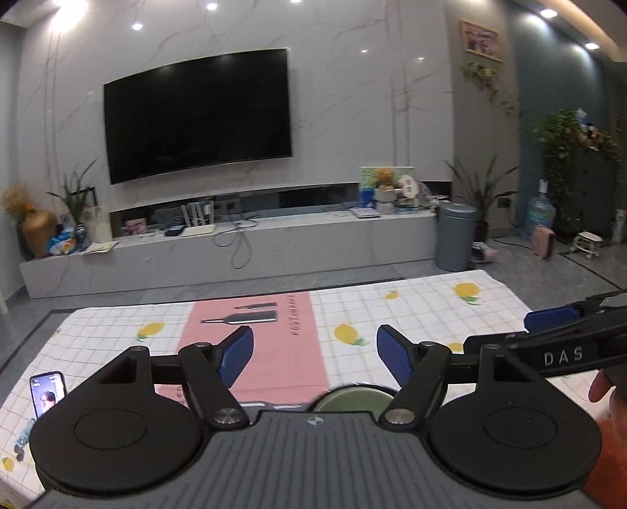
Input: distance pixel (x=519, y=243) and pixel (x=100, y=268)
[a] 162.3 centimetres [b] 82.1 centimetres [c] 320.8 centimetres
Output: c
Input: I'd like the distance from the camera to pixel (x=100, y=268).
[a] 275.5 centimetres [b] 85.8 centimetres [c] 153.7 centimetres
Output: c
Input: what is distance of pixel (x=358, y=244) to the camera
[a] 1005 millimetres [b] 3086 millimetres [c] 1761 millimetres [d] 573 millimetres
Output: c
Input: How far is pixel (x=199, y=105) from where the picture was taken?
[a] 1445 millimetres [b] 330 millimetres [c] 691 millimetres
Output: a
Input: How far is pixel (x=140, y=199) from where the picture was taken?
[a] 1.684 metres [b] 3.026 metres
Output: a
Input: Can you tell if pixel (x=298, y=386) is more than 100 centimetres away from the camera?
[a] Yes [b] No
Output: b
